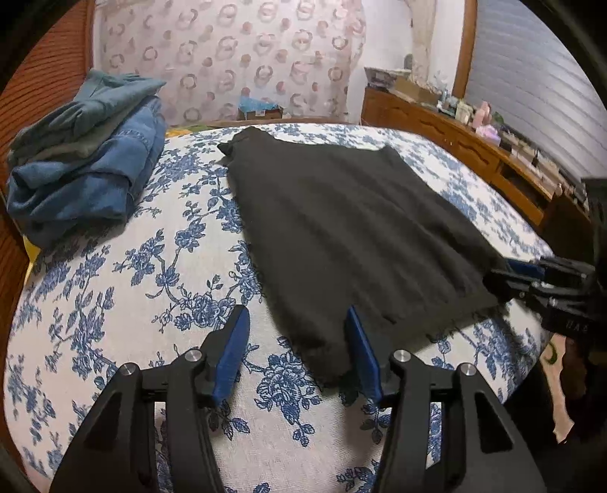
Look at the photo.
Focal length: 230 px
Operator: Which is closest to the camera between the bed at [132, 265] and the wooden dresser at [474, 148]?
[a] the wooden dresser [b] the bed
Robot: [b]
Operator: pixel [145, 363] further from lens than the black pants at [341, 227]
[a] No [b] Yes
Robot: [a]
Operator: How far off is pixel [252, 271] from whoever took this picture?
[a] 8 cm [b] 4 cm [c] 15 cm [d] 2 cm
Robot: [c]
